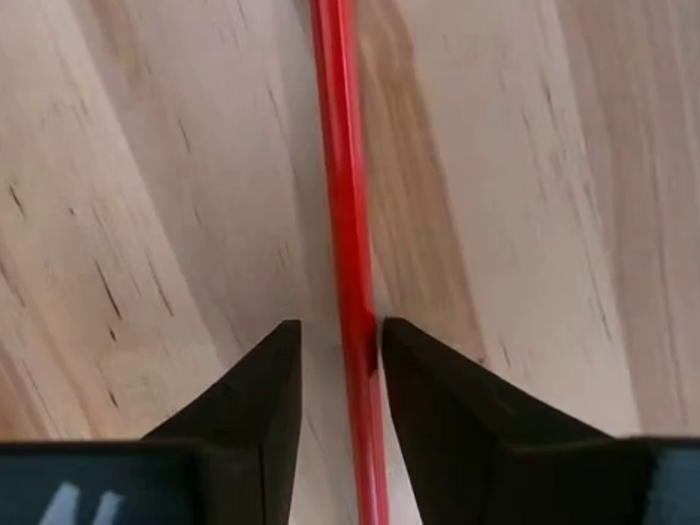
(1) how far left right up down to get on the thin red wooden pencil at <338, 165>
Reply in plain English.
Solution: You'd go 0.3 centimeters to the left and 3.9 centimeters up.
